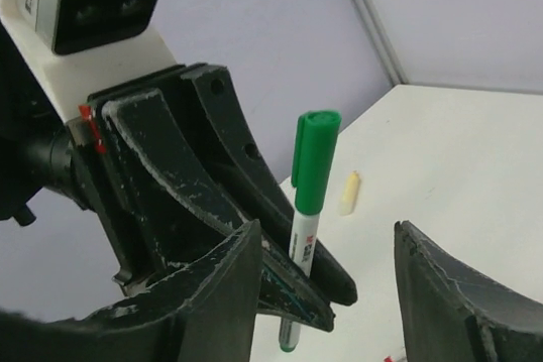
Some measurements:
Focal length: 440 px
Prompt: whats the distance to the green cap from the gripper fingers
Measure in cm. Leave out the unit.
Response: 3.4

